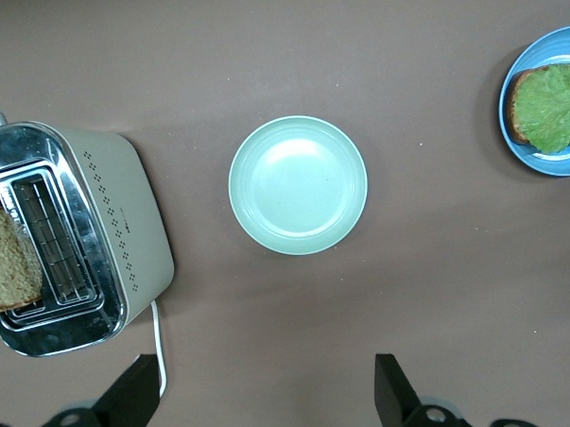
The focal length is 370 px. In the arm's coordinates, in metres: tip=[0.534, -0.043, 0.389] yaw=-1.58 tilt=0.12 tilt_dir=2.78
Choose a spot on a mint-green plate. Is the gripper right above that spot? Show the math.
Mint-green plate: pixel (298, 172)
Where the gripper would land: (294, 213)
Error right in the picture ≈ 0.006 m
Error up in the picture ≈ 0.061 m
Picture right, in the arm's axes = (cos(yaw), sin(yaw)) = (cos(-1.58), sin(-1.58)) = (-0.009, -1.000)
Picture up, in the arm's axes = (-sin(yaw), cos(yaw)) = (1.000, -0.009)
Move = error right × picture right + error up × picture up = 0.006 × (-0.009, -1.000) + 0.061 × (1.000, -0.009) = (0.061, -0.007) m
Target = tip + move = (0.534, -0.043) + (0.061, -0.007) = (0.595, -0.050) m
Distance to move = √(0.061² + (-0.007)²) = 0.061 m
Lined up (within 0.02 m)? 0.061 ≥ 0.02, so no
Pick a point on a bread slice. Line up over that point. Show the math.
Bread slice: pixel (14, 273)
Where the gripper would land: (294, 213)
Error right in the picture ≈ -0.294 m
Error up in the picture ≈ -0.030 m
Picture right, in the arm's axes = (cos(yaw), sin(yaw)) = (cos(-1.58), sin(-1.58)) = (-0.009, -1.000)
Picture up, in the arm's axes = (-sin(yaw), cos(yaw)) = (1.000, -0.009)
Move = error right × picture right + error up × picture up = -0.294 × (-0.009, -1.000) + (-0.030) × (1.000, -0.009) = (-0.027, 0.294) m
Target = tip + move = (0.534, -0.043) + (-0.027, 0.294) = (0.507, 0.251) m
Distance to move = √((-0.027)² + 0.294²) = 0.295 m
Already lined up (within 0.02 m)? 0.295 ≥ 0.02, so no
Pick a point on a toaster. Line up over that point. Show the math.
Toaster: pixel (73, 186)
Where the gripper would land: (294, 213)
Error right in the picture ≈ -0.220 m
Error up in the picture ≈ 0.062 m
Picture right, in the arm's axes = (cos(yaw), sin(yaw)) = (cos(-1.58), sin(-1.58)) = (-0.009, -1.000)
Picture up, in the arm's axes = (-sin(yaw), cos(yaw)) = (1.000, -0.009)
Move = error right × picture right + error up × picture up = -0.220 × (-0.009, -1.000) + 0.062 × (1.000, -0.009) = (0.064, 0.219) m
Target = tip + move = (0.534, -0.043) + (0.064, 0.219) = (0.598, 0.176) m
Distance to move = √(0.064² + 0.219²) = 0.228 m
Already lined up (within 0.02 m)? 0.228 ≥ 0.02, so no
